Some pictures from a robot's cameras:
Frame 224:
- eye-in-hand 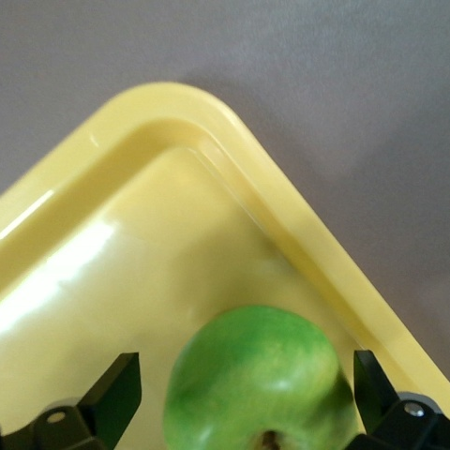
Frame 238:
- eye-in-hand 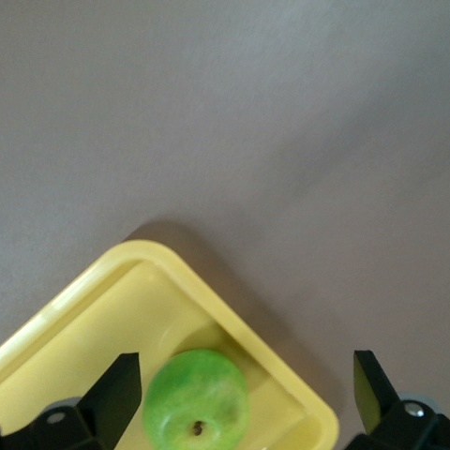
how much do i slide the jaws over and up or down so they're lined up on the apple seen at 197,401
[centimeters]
left: 4.0, then down: 7.3

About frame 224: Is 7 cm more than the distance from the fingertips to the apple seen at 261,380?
yes

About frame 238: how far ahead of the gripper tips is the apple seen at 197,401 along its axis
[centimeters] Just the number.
8.1

